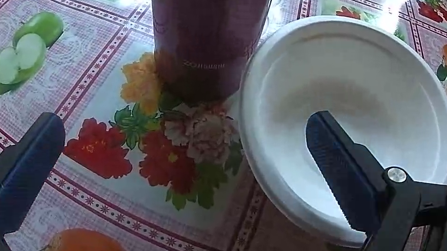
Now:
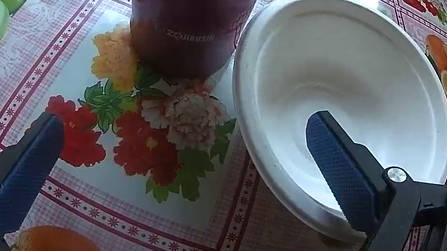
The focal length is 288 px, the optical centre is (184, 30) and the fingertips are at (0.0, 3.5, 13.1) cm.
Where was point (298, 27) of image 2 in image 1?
[304, 50]
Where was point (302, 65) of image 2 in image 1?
[310, 84]
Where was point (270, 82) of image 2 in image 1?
[277, 101]
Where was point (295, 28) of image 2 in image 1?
[302, 51]
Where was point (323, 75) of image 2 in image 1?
[332, 92]
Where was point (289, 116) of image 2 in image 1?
[298, 132]
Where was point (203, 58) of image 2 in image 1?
[219, 83]
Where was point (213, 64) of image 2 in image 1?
[229, 87]
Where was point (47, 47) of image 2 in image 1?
[81, 76]
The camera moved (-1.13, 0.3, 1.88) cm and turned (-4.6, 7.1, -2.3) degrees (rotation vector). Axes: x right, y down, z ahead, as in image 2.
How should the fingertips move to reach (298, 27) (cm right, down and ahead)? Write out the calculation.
In image 1: (304, 50)
Lens distortion: small
With the camera's turn undone = (304, 50) rotated by (4.6, -7.1, 2.3) degrees = (263, 30)
Disparity in x = 263 - 298 = -35 px
Pixels from centre = 263 - 184 = 79 px
Depth = (focal length * move right - pixels from centre * move ahead) / disparity = (288 * (-1.13) - 79 * 1.88) / (-35) = (-325.44 - 148.52) / (-35) = -473.96 / (-35) = 13.5 cm
Right of the camera ≈ 5.7 cm
Down from the camera ≈ -0.1 cm
From the fingertips = (right, down, depth) - fingertips = (5.7, -0.1, 13.5) - (0.0, 3.5, 13.1) = (5.7, -3.6, 0.4) cm
Between the fingers? no
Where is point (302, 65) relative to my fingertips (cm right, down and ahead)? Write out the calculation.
In image 1: (310, 84)
Lens distortion: too large to triangulate
Depth by eye ≈ 15.2 cm
Right of the camera ≈ 6.7 cm
Down from the camera ≈ 2.0 cm
From the fingertips = (right, down, depth) - fingertips = (6.7, 2.0, 15.2) - (0.0, 3.5, 13.1) = (6.7, -1.5, 2.1) cm
Between the fingers? no
